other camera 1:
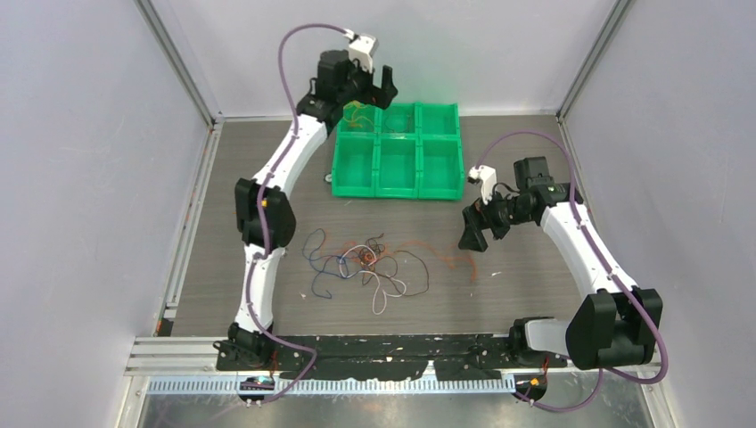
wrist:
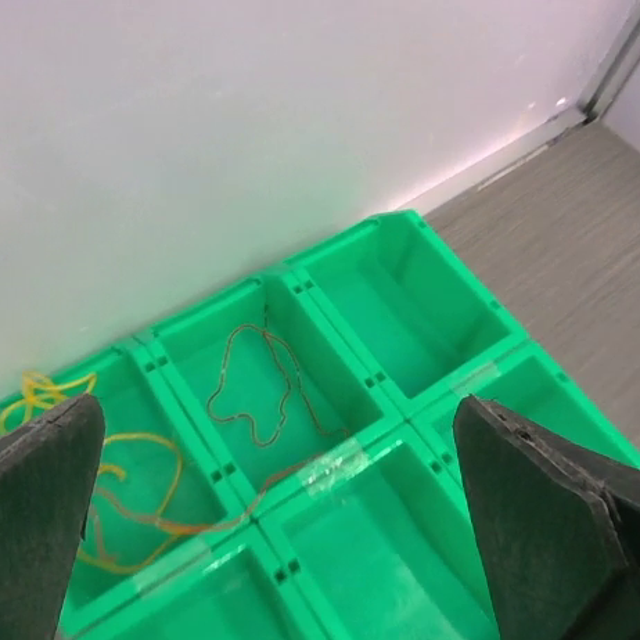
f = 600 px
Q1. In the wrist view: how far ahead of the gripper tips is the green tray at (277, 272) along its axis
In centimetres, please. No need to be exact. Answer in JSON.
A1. {"estimate_cm": 25}

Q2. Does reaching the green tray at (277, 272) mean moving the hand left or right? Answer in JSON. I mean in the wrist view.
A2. {"estimate": "left"}

